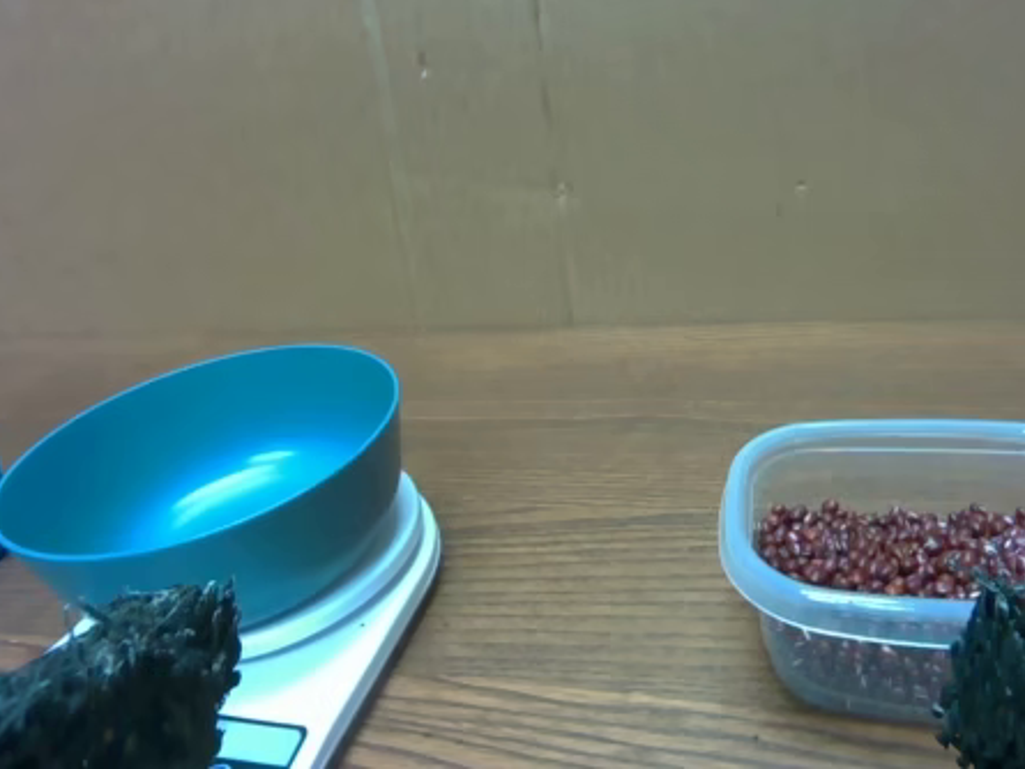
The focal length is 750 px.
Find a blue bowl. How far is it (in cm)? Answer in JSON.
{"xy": [219, 480], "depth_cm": 39.6}
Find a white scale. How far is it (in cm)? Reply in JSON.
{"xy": [316, 655], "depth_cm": 31.1}
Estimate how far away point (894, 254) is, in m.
0.582
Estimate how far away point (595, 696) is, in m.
0.306
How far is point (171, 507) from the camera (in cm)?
37.8
